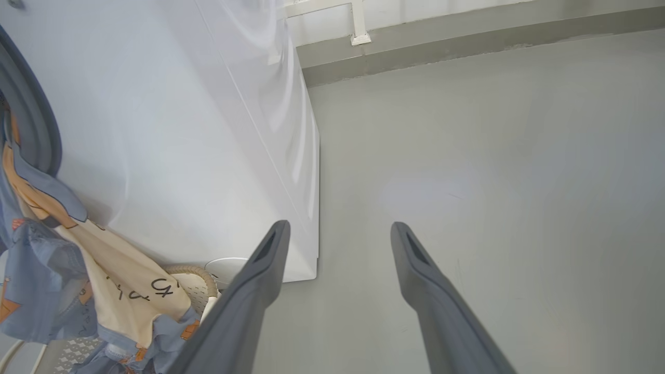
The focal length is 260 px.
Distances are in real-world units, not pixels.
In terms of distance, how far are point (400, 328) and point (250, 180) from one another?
0.882 ft

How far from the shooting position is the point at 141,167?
20.5 cm

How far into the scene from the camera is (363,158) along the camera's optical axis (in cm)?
54.5

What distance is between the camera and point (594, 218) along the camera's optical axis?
358mm

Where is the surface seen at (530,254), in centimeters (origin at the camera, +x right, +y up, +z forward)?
(27.6, -9.6, 35.0)

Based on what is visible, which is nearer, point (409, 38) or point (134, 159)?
point (134, 159)

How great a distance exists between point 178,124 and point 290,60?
286 millimetres

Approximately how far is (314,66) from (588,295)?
2.406 ft

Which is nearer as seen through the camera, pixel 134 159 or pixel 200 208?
pixel 134 159

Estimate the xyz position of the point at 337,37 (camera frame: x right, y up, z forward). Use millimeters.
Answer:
(16, 462, 785)

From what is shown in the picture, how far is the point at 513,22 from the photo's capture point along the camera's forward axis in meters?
0.678

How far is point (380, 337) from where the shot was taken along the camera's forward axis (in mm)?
326

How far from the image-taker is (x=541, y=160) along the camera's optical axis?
17.60 inches

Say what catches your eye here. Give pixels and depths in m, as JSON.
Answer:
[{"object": "white fitting", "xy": [358, 31], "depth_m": 0.737}, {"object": "clothes", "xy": [62, 269], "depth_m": 0.235}, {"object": "white machine", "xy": [181, 129], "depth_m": 0.179}]

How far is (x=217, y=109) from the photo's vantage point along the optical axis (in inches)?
6.90

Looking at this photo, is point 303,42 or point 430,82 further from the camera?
point 303,42

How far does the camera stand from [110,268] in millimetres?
283

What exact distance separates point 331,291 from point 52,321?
12.07 inches
